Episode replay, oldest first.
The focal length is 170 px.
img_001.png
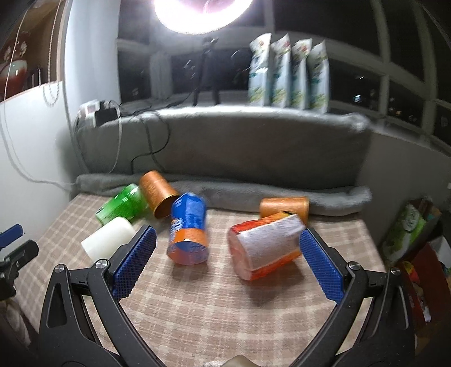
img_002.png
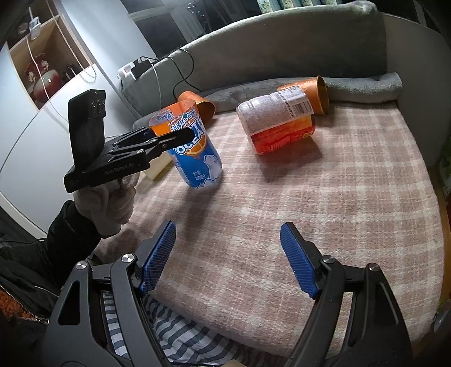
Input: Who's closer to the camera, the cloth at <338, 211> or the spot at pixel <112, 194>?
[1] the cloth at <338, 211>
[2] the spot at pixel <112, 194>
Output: 1
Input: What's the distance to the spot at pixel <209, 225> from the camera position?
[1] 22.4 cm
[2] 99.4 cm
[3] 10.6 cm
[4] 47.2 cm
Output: 1
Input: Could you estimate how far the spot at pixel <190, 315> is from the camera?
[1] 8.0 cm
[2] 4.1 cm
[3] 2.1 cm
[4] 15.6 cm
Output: 4
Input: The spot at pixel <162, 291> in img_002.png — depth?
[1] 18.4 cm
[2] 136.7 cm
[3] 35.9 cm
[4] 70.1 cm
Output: 1
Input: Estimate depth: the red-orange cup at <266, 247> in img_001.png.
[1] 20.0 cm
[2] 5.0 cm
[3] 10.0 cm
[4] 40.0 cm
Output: 1
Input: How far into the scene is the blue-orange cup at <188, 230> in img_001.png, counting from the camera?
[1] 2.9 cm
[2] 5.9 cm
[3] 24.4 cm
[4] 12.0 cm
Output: 3
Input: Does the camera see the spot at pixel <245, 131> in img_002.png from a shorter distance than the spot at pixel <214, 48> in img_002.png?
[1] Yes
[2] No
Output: 1
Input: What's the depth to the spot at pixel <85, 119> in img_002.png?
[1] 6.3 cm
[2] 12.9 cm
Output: 2
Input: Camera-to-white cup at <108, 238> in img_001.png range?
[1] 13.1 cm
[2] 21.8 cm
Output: 2
